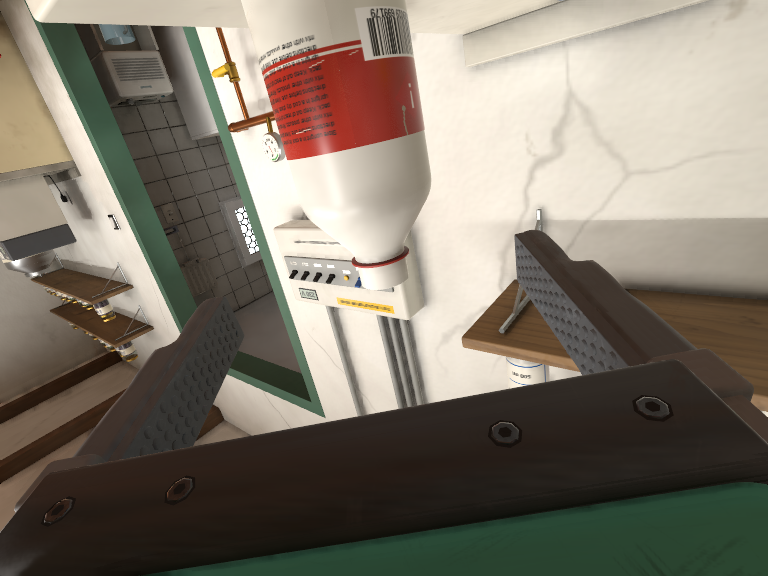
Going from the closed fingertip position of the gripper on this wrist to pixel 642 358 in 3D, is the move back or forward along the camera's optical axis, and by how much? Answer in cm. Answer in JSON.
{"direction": "back", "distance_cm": 7.2}

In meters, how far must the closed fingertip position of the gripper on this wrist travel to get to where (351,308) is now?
0.927

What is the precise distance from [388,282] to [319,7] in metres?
0.143

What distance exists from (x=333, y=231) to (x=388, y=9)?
109mm

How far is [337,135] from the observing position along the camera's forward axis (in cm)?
18.8

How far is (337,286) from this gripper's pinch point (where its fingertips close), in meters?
0.925

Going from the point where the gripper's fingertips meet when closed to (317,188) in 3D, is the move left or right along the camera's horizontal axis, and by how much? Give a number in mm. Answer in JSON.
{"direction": "left", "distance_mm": 30}

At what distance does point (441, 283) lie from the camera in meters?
0.948

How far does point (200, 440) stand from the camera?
2.363 m

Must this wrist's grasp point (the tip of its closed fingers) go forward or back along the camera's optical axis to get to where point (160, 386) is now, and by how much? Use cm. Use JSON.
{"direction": "back", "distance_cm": 4.3}

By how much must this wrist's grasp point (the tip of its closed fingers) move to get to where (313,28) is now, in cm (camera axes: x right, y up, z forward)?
(-2.6, 11.3, 1.8)

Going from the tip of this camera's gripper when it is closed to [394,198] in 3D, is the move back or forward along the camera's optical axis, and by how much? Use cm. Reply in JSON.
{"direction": "forward", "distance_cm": 5.1}

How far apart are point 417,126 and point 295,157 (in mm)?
66

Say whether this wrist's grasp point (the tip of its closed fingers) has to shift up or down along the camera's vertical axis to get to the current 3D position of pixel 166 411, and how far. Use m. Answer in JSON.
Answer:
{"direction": "down", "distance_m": 0.033}

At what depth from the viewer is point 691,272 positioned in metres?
0.628

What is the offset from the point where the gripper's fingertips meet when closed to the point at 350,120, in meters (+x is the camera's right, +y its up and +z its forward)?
(-0.011, 0.079, 0.033)

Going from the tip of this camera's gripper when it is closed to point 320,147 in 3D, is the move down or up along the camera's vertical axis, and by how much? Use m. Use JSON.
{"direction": "up", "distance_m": 0.069}

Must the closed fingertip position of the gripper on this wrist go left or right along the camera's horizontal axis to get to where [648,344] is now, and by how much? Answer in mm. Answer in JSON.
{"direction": "right", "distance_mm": 60}

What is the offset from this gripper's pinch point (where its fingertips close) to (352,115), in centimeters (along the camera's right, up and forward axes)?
(-1.0, 8.1, 3.2)

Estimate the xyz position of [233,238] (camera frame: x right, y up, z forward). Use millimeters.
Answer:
(-1147, 377, 2996)
